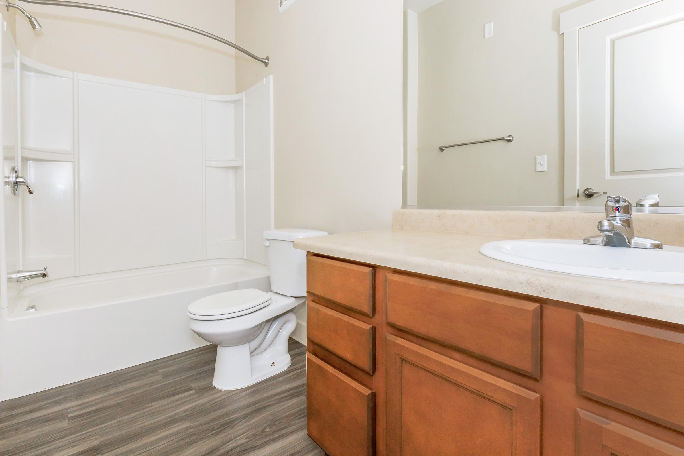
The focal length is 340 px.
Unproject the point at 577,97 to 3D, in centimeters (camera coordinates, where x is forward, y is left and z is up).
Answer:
(104, -73, 40)

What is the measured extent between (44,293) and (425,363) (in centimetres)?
248

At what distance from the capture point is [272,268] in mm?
2049

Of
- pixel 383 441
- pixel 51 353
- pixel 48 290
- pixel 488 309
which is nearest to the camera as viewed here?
pixel 488 309

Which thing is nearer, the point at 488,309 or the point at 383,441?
the point at 488,309

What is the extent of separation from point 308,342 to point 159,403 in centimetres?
93

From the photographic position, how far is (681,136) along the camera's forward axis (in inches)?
34.4

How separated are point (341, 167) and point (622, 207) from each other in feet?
4.42

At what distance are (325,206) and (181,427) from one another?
132 cm

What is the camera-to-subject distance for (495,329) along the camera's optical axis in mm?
685

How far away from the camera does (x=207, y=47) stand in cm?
304

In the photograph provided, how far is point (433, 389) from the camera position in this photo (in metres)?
0.82

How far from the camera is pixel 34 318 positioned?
1.71 metres

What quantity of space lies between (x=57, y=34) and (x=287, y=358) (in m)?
2.77

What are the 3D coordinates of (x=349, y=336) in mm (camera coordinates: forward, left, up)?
(1051, -24, -339)

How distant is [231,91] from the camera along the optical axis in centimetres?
319

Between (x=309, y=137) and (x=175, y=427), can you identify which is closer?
(x=175, y=427)

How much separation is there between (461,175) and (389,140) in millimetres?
434

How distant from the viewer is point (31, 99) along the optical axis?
221cm

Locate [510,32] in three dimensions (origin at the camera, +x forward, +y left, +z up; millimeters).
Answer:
(1183, -596, 689)

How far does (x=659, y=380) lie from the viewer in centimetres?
49

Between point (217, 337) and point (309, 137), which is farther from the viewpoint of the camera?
point (309, 137)

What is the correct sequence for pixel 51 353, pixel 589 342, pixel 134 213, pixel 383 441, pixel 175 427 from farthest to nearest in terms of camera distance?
pixel 134 213 > pixel 51 353 > pixel 175 427 > pixel 383 441 > pixel 589 342
